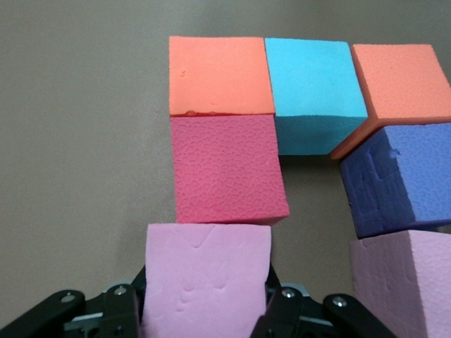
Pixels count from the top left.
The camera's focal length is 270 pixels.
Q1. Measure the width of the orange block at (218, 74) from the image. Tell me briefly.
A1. I'd say 6.1 cm.

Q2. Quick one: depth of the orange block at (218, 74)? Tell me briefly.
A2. 16.5 cm or so.

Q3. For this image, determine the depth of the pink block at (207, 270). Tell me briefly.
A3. It's 12.2 cm away.

